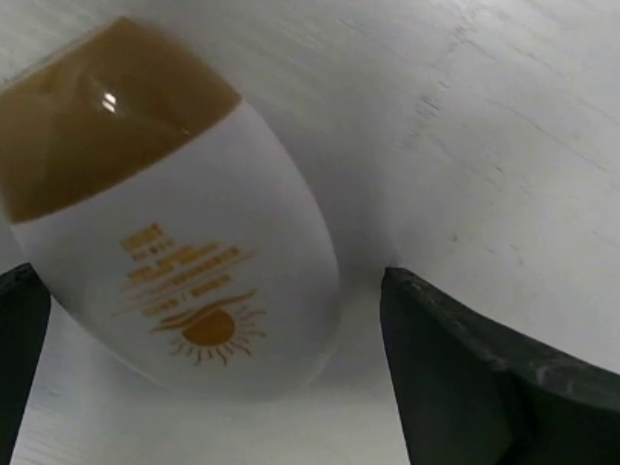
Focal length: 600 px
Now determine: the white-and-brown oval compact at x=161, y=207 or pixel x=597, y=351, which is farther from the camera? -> pixel x=597, y=351
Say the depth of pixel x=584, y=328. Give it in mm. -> about 168 mm
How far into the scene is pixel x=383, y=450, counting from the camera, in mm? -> about 188 mm
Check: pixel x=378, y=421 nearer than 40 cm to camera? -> yes
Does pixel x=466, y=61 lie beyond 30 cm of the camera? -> no
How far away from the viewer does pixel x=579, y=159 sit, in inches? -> about 5.6 in
